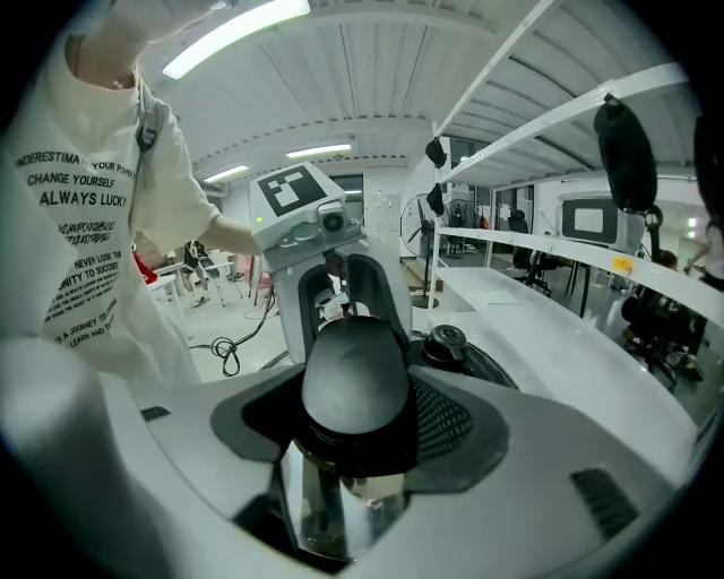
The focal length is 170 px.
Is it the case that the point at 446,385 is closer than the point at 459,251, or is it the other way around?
the point at 446,385

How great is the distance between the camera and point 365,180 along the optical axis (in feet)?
13.288

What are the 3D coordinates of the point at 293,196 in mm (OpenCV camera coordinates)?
(-60, -81, 142)

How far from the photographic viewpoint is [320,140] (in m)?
2.720

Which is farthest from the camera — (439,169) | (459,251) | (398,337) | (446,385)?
(459,251)

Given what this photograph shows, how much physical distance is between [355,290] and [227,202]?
6524 mm

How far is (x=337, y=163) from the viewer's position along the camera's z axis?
13.076 ft

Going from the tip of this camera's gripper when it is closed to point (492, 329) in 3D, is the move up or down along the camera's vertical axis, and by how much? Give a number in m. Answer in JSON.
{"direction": "down", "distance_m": 0.371}

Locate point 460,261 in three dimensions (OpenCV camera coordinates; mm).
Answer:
(2421, -538, 3694)

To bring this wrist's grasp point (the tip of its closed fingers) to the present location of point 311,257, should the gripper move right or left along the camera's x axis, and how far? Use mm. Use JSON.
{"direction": "left", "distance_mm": 36}

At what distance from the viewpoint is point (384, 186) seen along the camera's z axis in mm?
4019

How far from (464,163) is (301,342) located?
1.261 metres

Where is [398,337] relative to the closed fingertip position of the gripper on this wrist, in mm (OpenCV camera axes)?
(36, -14, 14)

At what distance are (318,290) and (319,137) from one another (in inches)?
147.23

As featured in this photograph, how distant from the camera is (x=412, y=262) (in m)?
4.007

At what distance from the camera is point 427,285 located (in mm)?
2395

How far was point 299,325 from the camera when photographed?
0.123m

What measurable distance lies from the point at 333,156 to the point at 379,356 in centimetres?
495.7

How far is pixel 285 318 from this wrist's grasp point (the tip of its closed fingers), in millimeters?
59

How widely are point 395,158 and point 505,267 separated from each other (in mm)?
3726

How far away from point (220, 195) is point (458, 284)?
21.077ft

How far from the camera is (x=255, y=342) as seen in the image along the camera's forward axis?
5.481 ft

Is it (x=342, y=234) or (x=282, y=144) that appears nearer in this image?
(x=342, y=234)

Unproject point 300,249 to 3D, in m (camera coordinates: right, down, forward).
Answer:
(-0.053, -0.032, 0.150)

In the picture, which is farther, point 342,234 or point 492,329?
point 492,329

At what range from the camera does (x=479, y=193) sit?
13.241ft

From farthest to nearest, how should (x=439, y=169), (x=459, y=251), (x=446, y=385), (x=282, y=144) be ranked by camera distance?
(x=459, y=251), (x=282, y=144), (x=439, y=169), (x=446, y=385)
